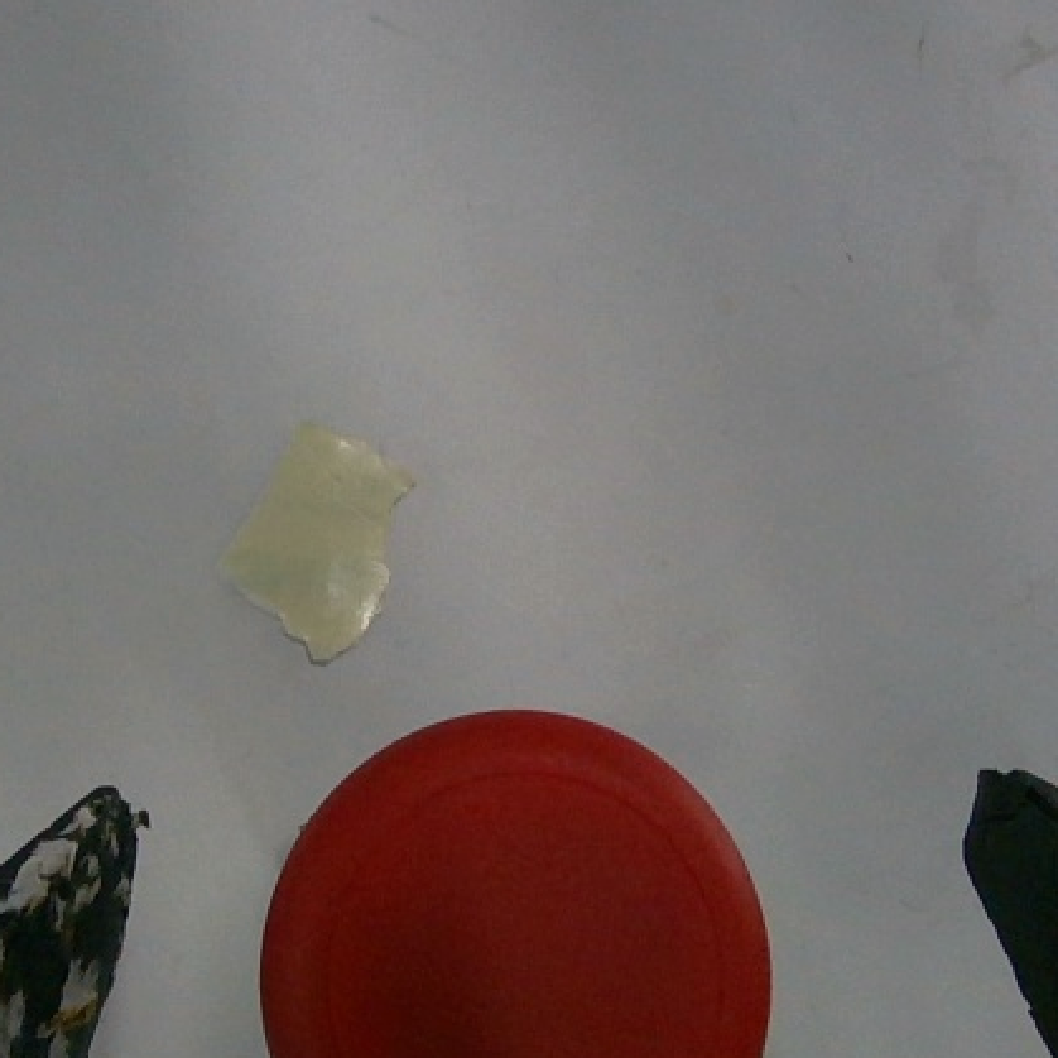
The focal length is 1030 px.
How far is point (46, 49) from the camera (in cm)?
16.8
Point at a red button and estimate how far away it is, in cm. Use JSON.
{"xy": [516, 948], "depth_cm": 7.3}
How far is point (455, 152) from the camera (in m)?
0.170
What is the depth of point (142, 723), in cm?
14.3
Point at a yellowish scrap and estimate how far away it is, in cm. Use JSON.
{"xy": [319, 541], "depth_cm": 15.1}
